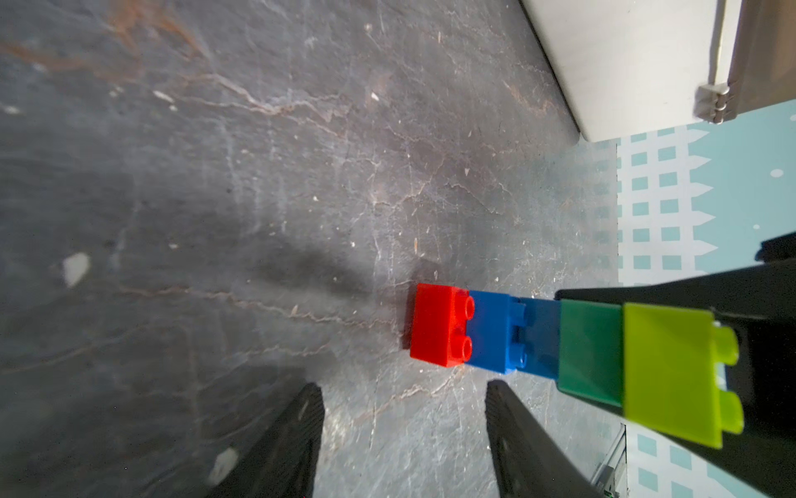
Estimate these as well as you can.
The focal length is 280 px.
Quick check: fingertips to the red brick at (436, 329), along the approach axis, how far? approximately 3 centimetres
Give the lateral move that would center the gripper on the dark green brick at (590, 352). 7 centimetres to the right
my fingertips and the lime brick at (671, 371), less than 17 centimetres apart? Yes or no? yes
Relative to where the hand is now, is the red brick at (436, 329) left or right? right
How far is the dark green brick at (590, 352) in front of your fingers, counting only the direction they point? approximately 1 centimetre
